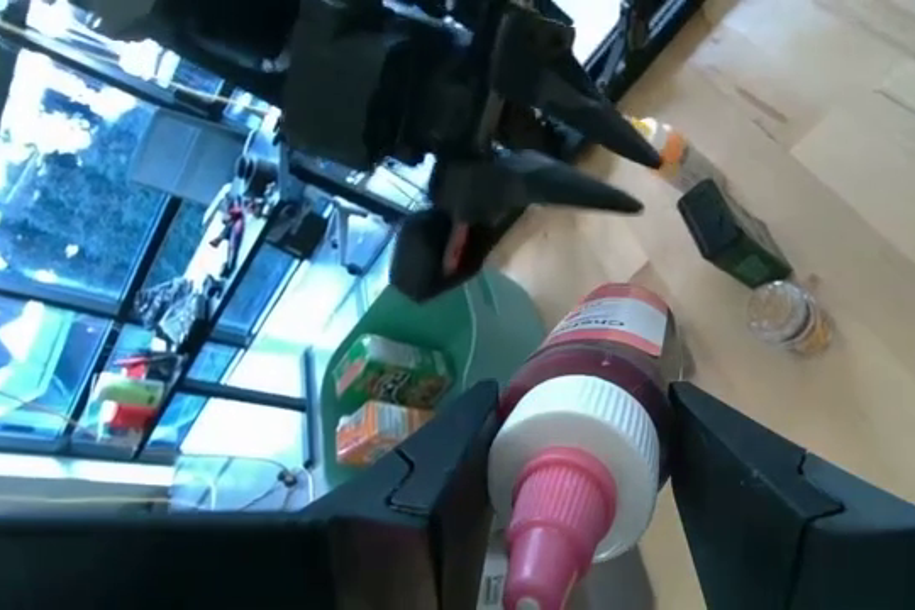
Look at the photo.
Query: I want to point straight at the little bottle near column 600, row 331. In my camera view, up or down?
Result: up
